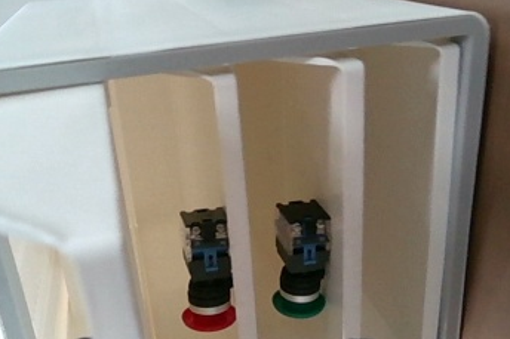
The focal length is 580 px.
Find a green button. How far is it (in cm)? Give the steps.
Location: (300, 271)
Opposite edges: (300, 319), (304, 202)
Apparent span = √((304 - 300)² + (319 - 202)²) = 117 px
Physical span ≈ 8.4 cm
Depth = focal length · physical span / apparent span = 580 · 8.4 / 117 = 41.6 cm
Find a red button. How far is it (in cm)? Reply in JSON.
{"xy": [208, 287], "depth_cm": 38.1}
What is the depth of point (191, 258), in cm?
36.9
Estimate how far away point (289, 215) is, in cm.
38.8
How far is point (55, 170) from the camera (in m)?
0.18
